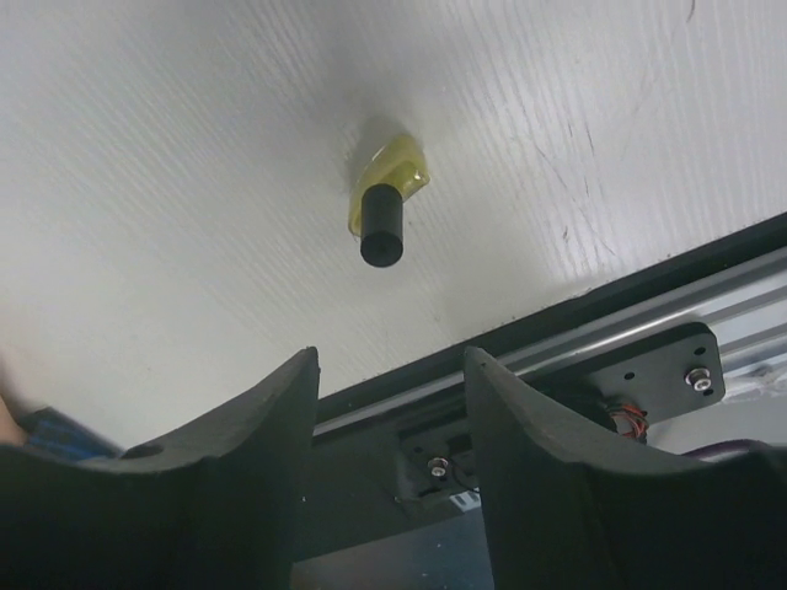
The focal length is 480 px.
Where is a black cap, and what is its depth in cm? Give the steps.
Location: (381, 203)
Opposite edges: (362, 226), (401, 226)
Size in the image = 401 − 362 = 39 px
Actual size ≈ 1.3 cm
Depth = focal length × actual size / size in the image = 480 × 1.3 / 39 = 16.0 cm
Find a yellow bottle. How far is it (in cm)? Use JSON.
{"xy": [395, 175], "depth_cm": 18.2}
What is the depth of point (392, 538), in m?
0.41
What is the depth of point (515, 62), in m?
0.18
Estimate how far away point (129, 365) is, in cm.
27.9
